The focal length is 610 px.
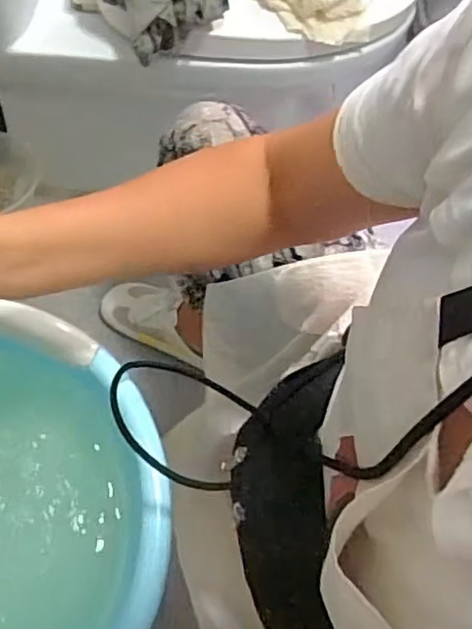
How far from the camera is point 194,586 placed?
0.684 meters

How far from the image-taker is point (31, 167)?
98.7cm

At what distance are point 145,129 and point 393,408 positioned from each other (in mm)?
731

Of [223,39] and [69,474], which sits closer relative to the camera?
[69,474]

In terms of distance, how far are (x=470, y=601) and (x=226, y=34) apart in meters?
0.676

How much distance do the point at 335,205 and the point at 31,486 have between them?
1.177ft

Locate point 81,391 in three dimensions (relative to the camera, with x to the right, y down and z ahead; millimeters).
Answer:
(-139, 67, 548)

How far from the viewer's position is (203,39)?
0.735m

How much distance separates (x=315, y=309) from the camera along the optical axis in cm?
58.4

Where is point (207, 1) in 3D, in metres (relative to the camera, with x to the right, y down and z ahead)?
(-0.033, -0.381, 0.694)

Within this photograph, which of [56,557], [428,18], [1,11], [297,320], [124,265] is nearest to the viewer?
[124,265]

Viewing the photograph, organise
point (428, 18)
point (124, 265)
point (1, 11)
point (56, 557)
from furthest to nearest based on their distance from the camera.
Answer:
point (428, 18) → point (1, 11) → point (56, 557) → point (124, 265)

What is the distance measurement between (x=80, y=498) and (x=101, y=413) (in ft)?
0.234

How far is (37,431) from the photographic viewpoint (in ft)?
1.827

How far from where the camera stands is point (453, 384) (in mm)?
261

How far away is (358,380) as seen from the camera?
0.370m

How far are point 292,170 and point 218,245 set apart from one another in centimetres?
7.1

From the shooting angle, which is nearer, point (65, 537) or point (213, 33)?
point (65, 537)

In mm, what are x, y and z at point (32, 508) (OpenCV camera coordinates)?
(-178, 165, 539)

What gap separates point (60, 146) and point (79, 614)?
28.64 inches

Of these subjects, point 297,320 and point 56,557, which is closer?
point 56,557

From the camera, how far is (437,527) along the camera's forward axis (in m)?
0.250

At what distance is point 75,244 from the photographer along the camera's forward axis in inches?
15.55
